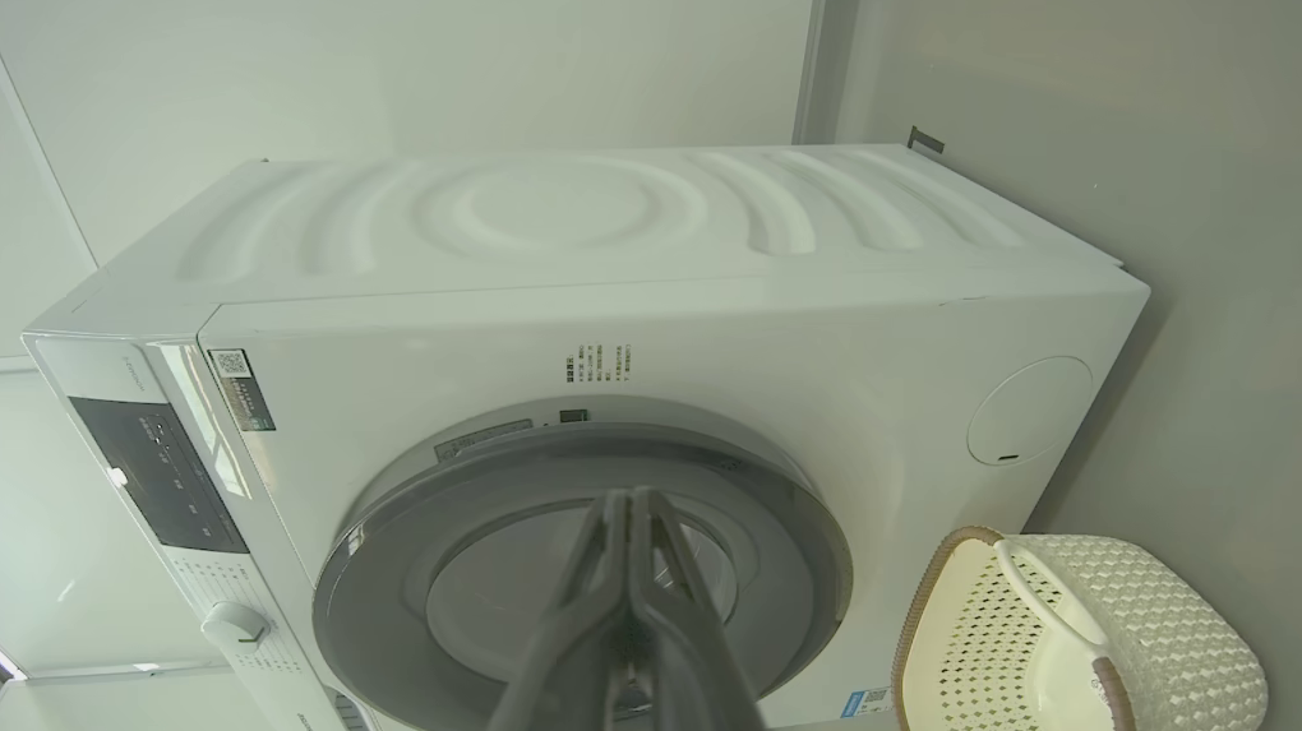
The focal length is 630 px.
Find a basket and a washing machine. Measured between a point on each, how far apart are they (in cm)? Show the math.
Basket: pixel (1077, 616), depth ~ 41.5 cm
Washing machine: pixel (409, 348), depth ~ 39.9 cm
Difference in the image plane ~ 47.1 cm
Depth difference = 41.5 - 39.9 = 1.6 cm
Straight-line distance = sqrt(difference in the image plane**2 + depth difference**2) = sqrt(47.1**2 + 1.6**2) = 47.1 cm
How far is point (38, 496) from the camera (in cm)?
116.0
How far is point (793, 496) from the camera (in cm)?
46.2
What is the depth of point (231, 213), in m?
0.55
